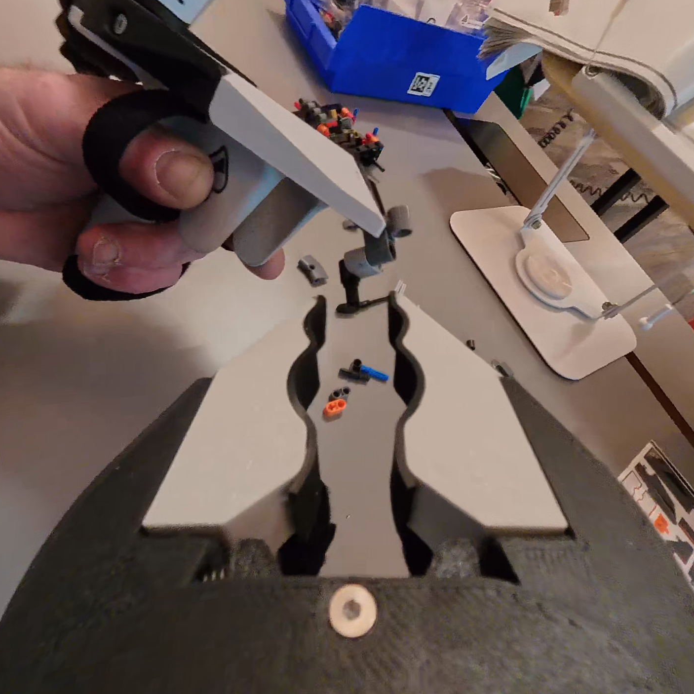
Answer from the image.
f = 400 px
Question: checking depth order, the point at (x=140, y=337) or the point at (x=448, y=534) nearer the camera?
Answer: the point at (x=448, y=534)

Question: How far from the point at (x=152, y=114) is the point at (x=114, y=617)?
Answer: about 13.8cm

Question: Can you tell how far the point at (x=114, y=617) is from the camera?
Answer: about 5.4cm

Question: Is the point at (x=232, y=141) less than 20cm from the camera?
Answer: yes

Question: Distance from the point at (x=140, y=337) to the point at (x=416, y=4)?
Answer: about 54.6cm

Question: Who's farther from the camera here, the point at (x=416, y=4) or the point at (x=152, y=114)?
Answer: the point at (x=416, y=4)

